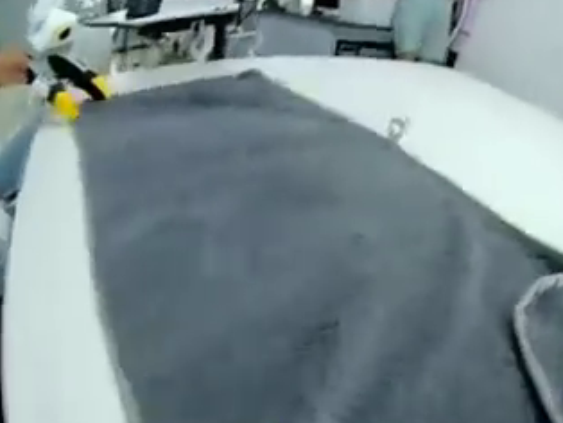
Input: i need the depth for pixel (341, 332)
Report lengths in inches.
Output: 7.8 in
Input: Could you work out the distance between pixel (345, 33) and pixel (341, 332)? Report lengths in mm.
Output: 2487 mm
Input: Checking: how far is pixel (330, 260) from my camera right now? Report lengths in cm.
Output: 25.2 cm
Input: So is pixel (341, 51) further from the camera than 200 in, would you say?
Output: no
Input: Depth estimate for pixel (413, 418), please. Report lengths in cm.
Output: 15.2 cm
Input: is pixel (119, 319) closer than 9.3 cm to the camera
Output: no
